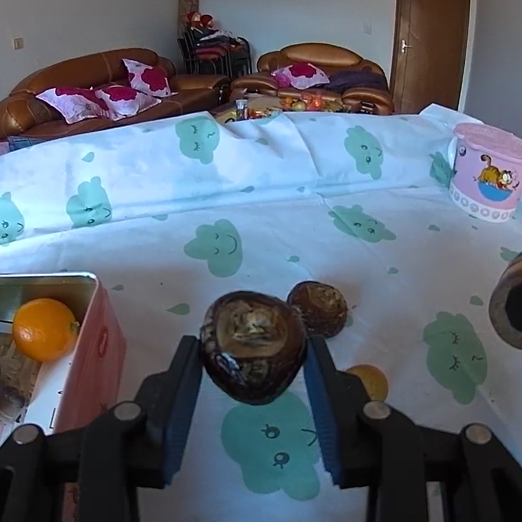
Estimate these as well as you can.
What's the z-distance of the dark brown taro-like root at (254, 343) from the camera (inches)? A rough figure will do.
4 in
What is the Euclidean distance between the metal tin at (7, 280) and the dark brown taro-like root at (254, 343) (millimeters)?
157 mm
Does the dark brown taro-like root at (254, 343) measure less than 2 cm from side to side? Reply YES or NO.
NO
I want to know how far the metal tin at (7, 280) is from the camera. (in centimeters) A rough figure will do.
17 cm
